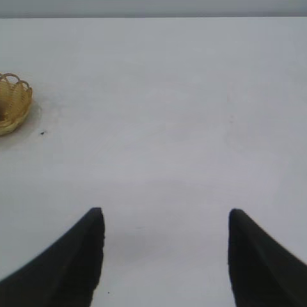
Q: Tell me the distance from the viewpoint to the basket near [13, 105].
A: 45 cm.
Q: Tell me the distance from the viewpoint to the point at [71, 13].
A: 66 cm.
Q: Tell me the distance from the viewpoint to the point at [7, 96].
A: 47 cm.
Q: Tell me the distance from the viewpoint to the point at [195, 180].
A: 38 cm.
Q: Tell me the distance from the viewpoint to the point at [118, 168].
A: 40 cm.
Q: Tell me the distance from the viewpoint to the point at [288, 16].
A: 64 cm.
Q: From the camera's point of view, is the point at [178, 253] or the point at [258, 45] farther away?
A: The point at [258, 45].
